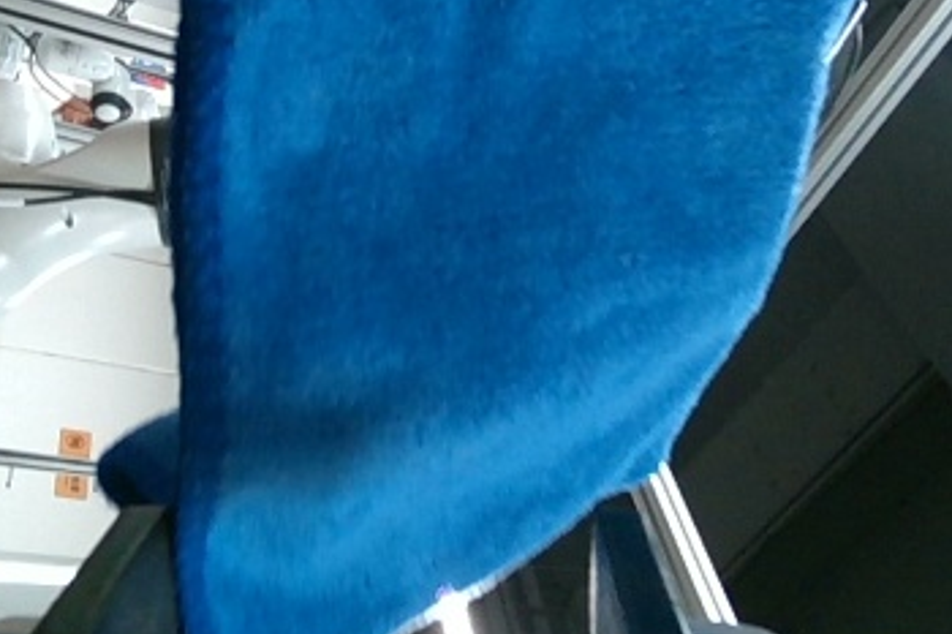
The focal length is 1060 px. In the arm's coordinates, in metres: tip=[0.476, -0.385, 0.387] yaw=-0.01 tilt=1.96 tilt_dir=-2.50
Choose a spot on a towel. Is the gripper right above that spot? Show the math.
Towel: pixel (490, 126)
Spot straight below the gripper: (309, 593)
Offset right in the image: about 0.047 m
Offset up in the image: about -0.060 m, ignoring height (the point only appears above the landing spot because of the viewpoint)
Image right, in the arm's axes = (cos(yaw), sin(yaw)) = (cos(-0.01), sin(-0.01)) = (1.000, -0.010)
Image up, in the arm's axes = (-sin(yaw), cos(yaw)) = (0.010, 1.000)
Move = offset right * image right + offset up * image up = 0.047 * (1.000, -0.010) + (-0.060) * (0.010, 1.000) = (0.046, -0.060) m
Goal = tip + move = (0.476, -0.385) + (0.046, -0.060) = (0.522, -0.445) m
Length of the move = sqrt(0.046^2 + (-0.060)^2) = 0.076 m
Lined up (within 0.02 m)? 0.076 >= 0.02, so no
